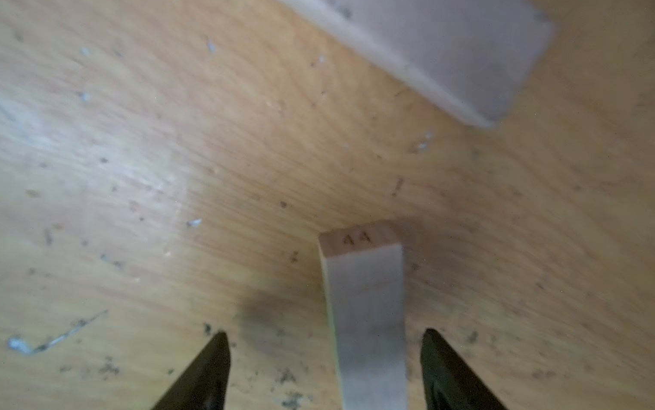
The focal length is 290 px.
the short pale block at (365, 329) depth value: 9.6 cm
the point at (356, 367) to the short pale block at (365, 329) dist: 1.5 cm
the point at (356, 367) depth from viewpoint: 10.1 cm
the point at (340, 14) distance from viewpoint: 6.3 cm
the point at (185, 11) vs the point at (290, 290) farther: The point at (290, 290)
